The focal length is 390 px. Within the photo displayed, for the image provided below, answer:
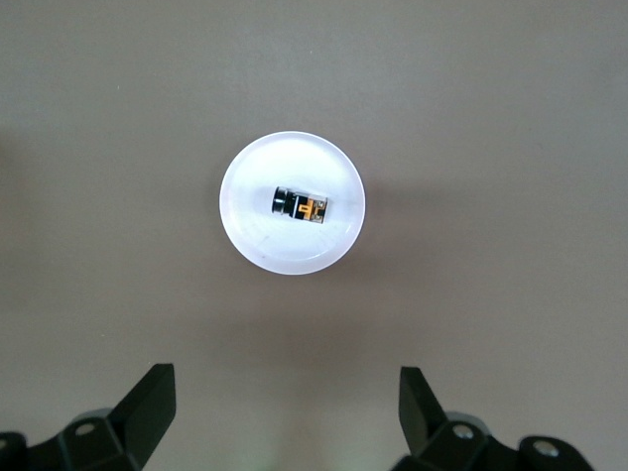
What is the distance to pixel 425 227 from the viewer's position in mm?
513

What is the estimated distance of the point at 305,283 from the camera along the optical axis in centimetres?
53.6

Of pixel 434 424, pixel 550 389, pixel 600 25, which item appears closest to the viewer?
pixel 434 424

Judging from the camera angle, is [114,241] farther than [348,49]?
Yes

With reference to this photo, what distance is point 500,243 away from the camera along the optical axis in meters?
0.516

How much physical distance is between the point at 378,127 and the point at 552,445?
430 millimetres

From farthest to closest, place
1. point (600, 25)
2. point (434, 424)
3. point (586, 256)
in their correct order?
point (586, 256), point (600, 25), point (434, 424)

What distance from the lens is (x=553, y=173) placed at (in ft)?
1.614

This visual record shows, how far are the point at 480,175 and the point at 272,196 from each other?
10.68 inches

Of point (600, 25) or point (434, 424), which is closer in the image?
point (434, 424)

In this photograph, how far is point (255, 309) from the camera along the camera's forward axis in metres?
0.547

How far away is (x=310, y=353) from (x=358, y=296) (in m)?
0.113

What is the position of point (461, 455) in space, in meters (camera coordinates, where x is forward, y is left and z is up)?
(0.095, -0.037, -0.055)

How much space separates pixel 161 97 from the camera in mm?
475

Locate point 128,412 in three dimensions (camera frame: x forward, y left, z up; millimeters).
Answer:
(115, 56, -53)

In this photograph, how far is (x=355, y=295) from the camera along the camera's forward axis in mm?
539

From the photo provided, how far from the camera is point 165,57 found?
1.519 ft

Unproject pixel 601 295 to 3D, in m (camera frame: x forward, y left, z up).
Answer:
(0.533, -0.405, -0.085)

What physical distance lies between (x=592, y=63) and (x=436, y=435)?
53.4 cm

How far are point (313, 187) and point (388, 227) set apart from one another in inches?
4.49

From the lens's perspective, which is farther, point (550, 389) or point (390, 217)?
point (550, 389)

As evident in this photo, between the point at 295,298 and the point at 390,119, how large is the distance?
0.272 meters

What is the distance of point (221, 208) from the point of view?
1.614 feet
